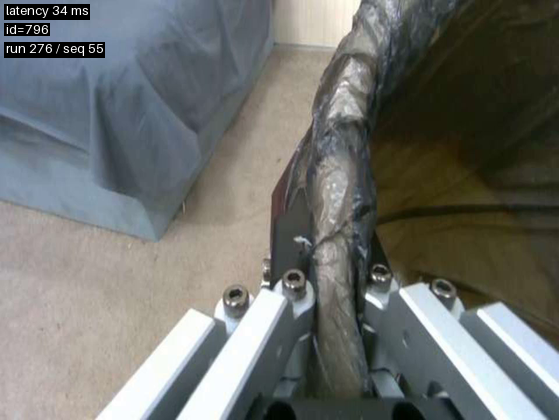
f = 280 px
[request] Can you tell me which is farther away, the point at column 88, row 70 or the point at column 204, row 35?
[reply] The point at column 204, row 35
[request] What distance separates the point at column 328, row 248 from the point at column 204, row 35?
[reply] Approx. 51.5 centimeters
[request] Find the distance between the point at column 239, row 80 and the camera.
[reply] Approx. 67.1 centimeters
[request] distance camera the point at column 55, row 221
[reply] Approx. 62.9 centimeters
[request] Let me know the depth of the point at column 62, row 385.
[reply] Approx. 42.9 centimeters
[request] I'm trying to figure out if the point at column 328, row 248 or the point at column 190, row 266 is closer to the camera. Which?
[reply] The point at column 328, row 248
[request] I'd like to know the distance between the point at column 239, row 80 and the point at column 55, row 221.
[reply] Approx. 47.2 centimeters
